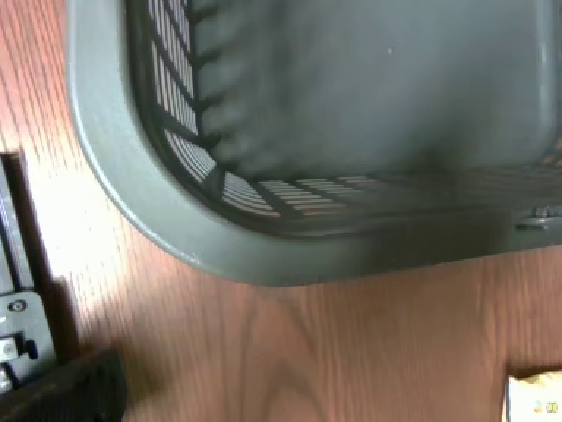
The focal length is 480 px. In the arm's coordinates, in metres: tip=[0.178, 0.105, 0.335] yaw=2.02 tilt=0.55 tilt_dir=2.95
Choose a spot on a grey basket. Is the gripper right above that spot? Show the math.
Grey basket: at (365, 107)
Going straight down, the gripper lands at: (269, 296)
Gap right in the picture: about 0.130 m
Gap up in the picture: about 0.117 m
Picture right, in the arm's axes = (cos(yaw), sin(yaw)) = (cos(2.02), sin(2.02)) = (-0.434, 0.901)
Picture up, in the arm's axes = (-sin(yaw), cos(yaw)) = (-0.901, -0.434)
Move = gap right * picture right + gap up * picture up = 0.130 * (-0.434, 0.901) + 0.117 * (-0.901, -0.434) = (-0.162, 0.066) m
Target = tip + move = (0.178, 0.105) + (-0.162, 0.066) = (0.016, 0.171) m
Distance to move = sqrt((-0.162)^2 + 0.066^2) = 0.175 m
Lined up (within 0.02 m)? 0.175 >= 0.02, so no
